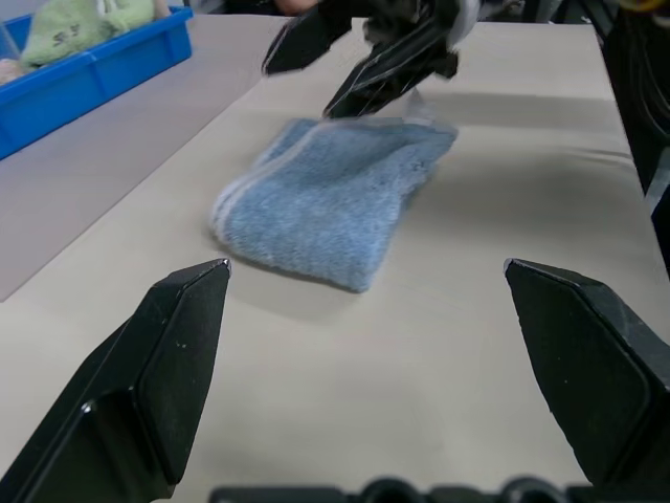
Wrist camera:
The camera's distance to pixel (387, 146) comes out to 303 mm.
In this image, the depth of pixel (396, 127) is roughly 320 mm.
Pixel (387, 146) and pixel (152, 316) are 261 mm apart.
Between pixel (154, 416) and pixel (364, 303), the more distant from the lens is pixel (364, 303).
Pixel (152, 316) has a depth from the camera of 68 mm.
From where the picture was taken, pixel (124, 60) is about 465 mm away.
The z-distance from the camera to pixel (385, 152) is 298 mm.
